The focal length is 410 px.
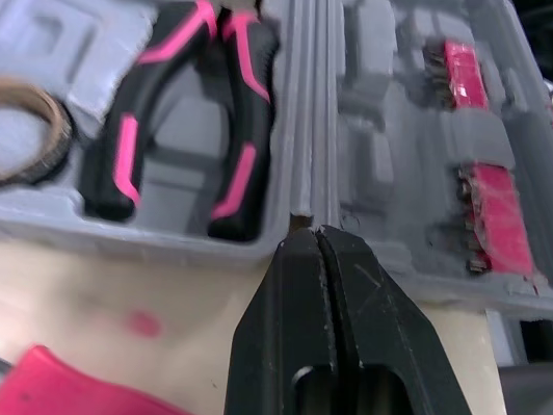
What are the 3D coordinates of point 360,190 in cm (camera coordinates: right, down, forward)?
(3.2, -0.6, 15.3)

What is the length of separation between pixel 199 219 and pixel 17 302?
56 mm

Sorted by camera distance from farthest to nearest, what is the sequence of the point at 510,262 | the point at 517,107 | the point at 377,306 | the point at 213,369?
the point at 517,107 > the point at 510,262 > the point at 213,369 > the point at 377,306

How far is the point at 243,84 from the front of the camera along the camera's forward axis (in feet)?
0.506

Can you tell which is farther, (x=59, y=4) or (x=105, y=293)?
(x=59, y=4)

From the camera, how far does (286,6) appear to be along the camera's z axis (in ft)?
0.618

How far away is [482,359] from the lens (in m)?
0.147

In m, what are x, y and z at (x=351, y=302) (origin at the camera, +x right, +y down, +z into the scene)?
(0.012, 0.015, 0.064)

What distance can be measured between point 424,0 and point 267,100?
0.131 meters

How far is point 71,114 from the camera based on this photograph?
133 mm

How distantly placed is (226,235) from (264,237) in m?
0.013

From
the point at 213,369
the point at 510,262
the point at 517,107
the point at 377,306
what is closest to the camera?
the point at 377,306

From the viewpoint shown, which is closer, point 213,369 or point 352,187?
point 213,369

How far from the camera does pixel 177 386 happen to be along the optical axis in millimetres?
116

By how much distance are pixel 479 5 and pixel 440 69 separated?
5.9 cm

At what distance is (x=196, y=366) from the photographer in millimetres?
119

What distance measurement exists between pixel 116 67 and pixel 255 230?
0.077 metres

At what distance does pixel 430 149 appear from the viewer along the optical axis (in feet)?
0.589

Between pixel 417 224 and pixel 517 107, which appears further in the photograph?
pixel 517 107

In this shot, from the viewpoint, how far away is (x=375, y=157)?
0.162 metres

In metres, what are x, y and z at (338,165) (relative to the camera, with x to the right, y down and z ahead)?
(0.024, -0.016, 0.157)

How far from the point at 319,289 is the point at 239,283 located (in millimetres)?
65

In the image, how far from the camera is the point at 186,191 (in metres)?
0.134
